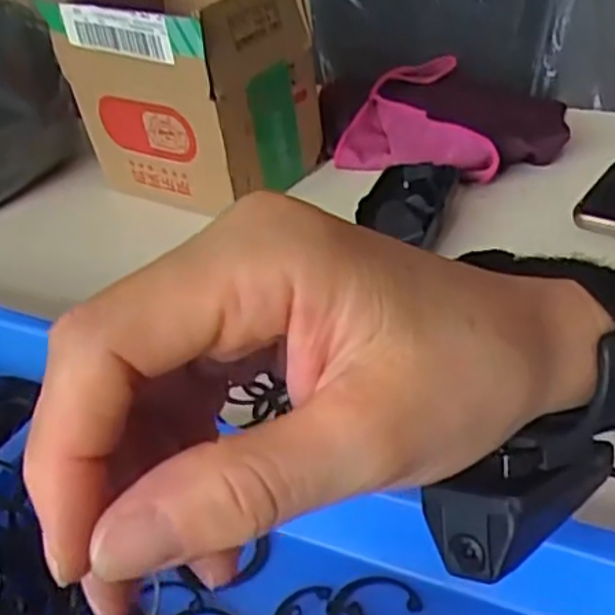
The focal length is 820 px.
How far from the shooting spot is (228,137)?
556mm

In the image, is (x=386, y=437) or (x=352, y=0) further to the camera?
(x=352, y=0)

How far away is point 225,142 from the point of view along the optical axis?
55.6 centimetres

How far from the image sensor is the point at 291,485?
0.153m

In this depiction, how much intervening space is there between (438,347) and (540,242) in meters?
0.378

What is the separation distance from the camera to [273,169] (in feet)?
1.965

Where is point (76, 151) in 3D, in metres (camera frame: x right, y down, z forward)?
(-0.183, -0.123, 0.661)

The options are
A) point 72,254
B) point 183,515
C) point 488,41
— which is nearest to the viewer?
point 183,515

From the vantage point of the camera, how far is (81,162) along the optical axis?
0.664m

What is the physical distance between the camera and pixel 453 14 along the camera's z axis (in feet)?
2.734

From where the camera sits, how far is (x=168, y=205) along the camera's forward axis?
24.49 inches

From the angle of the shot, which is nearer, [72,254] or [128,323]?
[128,323]

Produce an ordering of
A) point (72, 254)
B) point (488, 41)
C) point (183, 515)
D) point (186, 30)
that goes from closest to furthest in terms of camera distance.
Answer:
point (183, 515), point (186, 30), point (72, 254), point (488, 41)

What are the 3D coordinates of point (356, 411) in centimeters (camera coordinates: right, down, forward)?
(1.0, 2.0, 16.0)

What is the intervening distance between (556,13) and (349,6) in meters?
0.238

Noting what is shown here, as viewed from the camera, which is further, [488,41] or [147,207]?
[488,41]

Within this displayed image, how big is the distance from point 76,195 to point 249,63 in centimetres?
17.6

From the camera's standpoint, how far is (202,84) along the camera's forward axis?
0.529 m

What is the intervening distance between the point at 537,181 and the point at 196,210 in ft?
0.804

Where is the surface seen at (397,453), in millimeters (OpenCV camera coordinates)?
(18, 29, 161)

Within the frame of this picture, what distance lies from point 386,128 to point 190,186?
159 millimetres

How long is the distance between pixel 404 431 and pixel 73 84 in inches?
21.07

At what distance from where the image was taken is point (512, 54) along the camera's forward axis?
82.5cm
